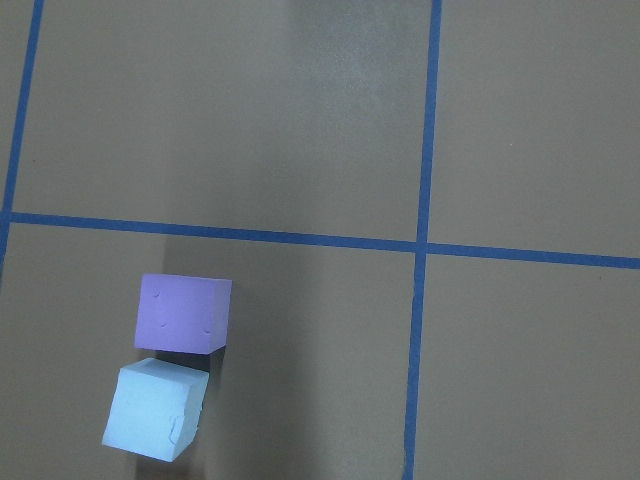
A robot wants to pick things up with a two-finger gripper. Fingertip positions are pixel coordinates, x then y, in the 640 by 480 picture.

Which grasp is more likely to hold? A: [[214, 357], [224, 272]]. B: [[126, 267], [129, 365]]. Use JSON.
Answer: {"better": "A", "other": "misses"}

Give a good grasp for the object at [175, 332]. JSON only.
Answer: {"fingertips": [[187, 262], [191, 361]]}

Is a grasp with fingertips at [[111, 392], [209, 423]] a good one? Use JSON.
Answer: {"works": true}

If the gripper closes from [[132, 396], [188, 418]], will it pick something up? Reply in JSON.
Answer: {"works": false, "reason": "too_narrow"}

